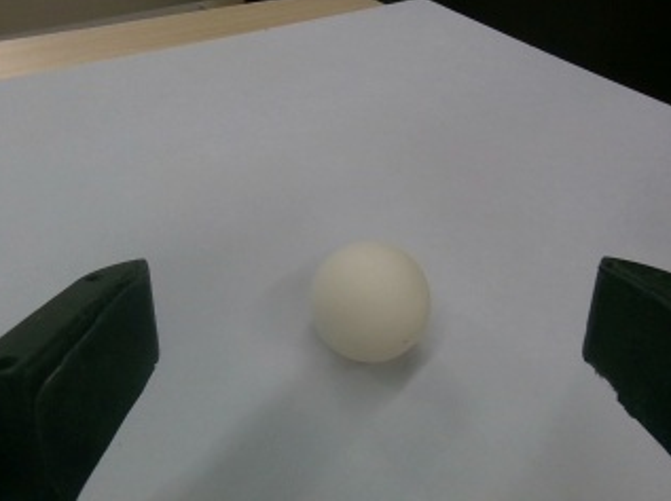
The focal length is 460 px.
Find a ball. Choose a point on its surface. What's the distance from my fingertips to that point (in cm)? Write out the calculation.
Where the fingertips would meet: pixel (363, 278), depth ≈ 11.4 cm
Ball: pixel (369, 303), depth ≈ 13.7 cm
Ahead = object depth - fingertip depth = 13.7 - 11.4 = 2.3 cm
Right of the fingertips ≈ 0.4 cm
Down from the fingertips ≈ 0.9 cm
Distance = sqrt(ahead^2 + right^2 + down^2) = sqrt(2.3^2 + 0.4^2 + 0.9^2) = 2.5 cm
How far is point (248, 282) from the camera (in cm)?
17.8
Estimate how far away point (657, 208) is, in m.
0.252
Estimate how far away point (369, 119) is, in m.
0.277
